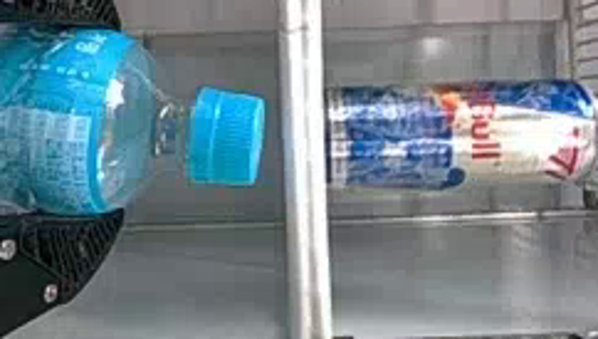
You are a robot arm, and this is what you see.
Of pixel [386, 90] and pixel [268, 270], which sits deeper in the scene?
pixel [268, 270]
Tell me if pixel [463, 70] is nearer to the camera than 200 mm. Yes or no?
no
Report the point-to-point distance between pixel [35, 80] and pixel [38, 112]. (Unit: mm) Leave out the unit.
9
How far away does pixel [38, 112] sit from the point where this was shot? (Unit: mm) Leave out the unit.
150
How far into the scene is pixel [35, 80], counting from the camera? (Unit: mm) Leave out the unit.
150
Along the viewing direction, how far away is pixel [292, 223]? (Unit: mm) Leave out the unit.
207
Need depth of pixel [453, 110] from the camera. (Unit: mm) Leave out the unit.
245
